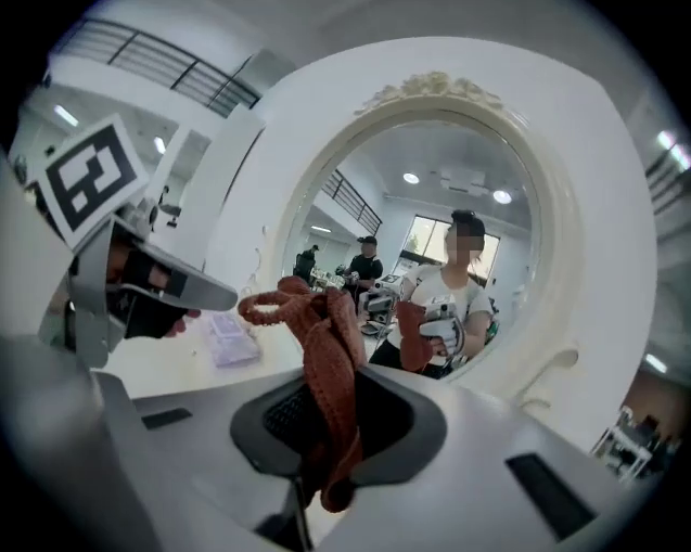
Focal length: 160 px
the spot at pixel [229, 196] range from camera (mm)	866
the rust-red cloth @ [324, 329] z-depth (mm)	91
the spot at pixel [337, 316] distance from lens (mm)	96
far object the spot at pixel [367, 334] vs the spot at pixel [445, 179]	spot at pixel [445, 179]
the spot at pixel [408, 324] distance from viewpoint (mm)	320
